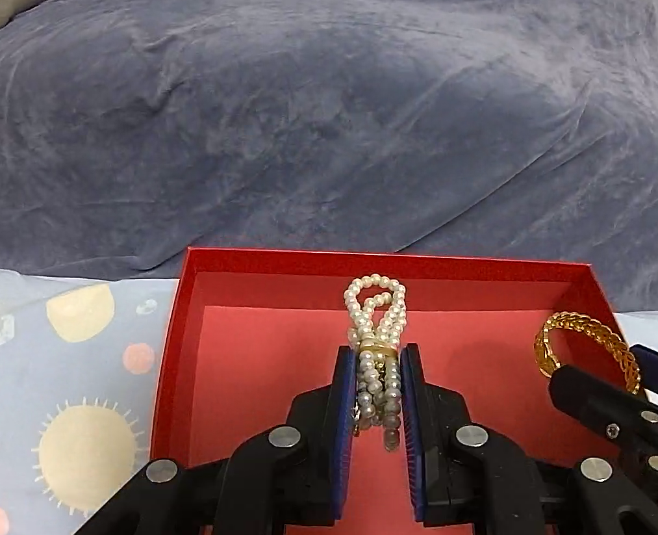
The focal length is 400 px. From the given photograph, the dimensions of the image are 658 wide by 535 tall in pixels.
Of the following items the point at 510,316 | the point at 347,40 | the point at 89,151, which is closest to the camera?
the point at 510,316

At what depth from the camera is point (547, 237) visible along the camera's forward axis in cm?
66.7

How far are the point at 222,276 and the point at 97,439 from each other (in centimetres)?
11.3

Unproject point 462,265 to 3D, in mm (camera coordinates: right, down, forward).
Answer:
(73, -1, 213)

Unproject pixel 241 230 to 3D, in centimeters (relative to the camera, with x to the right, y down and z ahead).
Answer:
(-14.8, -6.1, 66.8)

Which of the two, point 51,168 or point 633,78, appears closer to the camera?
point 51,168

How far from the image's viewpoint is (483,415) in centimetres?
20.1

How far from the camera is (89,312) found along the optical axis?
21.6 cm

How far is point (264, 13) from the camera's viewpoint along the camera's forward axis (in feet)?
1.852

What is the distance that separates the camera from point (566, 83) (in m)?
0.595

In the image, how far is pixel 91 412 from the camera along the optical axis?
0.589ft

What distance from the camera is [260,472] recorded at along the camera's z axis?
66 millimetres

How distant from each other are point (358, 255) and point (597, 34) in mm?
1025

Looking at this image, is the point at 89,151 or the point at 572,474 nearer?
the point at 572,474

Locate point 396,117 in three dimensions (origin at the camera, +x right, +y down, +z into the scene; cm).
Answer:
(9.7, -22.4, 56.6)

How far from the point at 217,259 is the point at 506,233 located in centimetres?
59.6

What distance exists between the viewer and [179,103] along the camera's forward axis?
1.795 ft

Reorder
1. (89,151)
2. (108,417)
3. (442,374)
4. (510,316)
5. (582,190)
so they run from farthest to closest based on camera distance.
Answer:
1. (582,190)
2. (89,151)
3. (510,316)
4. (442,374)
5. (108,417)

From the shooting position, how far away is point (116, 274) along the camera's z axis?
28.10 inches

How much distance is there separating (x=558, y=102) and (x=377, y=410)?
669 millimetres

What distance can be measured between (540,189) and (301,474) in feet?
2.278

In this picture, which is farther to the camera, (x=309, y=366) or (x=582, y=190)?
(x=582, y=190)

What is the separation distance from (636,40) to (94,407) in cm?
130.3
